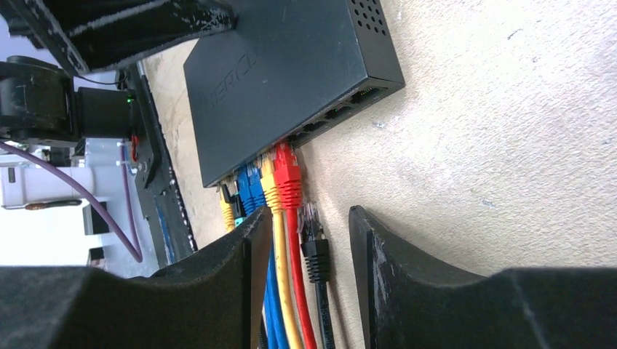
Q: Which one's further back, the spot at pixel <289, 167> or the spot at pixel <190, 243>? Format: JSON
A: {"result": "spot at pixel <190, 243>"}
Q: is the spot at pixel <554, 81> nearer to camera compared to the spot at pixel <89, 71>
Format: JSON
A: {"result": true}
Q: The spot at pixel <162, 231> is how far from the camera, in meters? Format: JSON
A: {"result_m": 0.37}
Q: Depth of the spot at pixel <578, 143> from the viewer, in meters? Format: JSON
A: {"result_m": 0.09}
Q: Calculate the distance from the spot at pixel <162, 231> to the spot at pixel <308, 223>. [meters] Format: JSON
A: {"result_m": 0.27}
Q: Camera distance of the spot at pixel <308, 223>, in meters? Format: JSON
A: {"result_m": 0.17}
